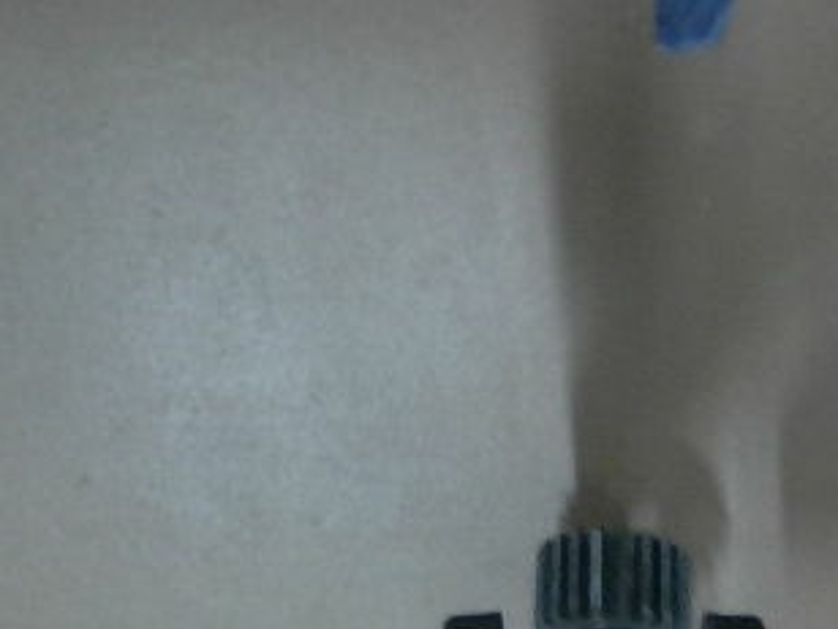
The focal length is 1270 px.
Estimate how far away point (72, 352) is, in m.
0.18
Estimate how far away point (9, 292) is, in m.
0.18
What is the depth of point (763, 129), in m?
0.16
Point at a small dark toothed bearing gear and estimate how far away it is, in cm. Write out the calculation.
Position in the image: (613, 586)
Opposite edges: (537, 592), (689, 592)
Size in the image = 689 - 537 = 152 px
Real size ≈ 2.0 cm
Distance = focal length * real size / size in the image = 1270 * 2.0 / 152 = 16.7 cm
